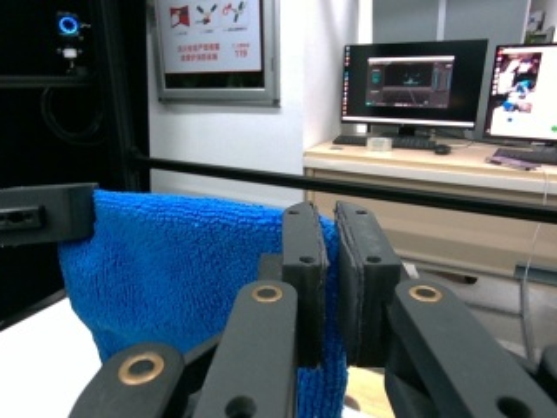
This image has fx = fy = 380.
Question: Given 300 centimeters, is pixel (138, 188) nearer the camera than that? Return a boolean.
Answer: True

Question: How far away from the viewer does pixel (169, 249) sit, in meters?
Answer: 0.15 meters

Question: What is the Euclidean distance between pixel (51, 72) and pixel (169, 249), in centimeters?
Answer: 164 centimeters

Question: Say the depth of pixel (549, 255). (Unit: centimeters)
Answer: 122 centimeters

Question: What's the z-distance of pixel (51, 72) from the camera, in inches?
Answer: 58 inches

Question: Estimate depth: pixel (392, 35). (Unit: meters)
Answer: 1.84 meters

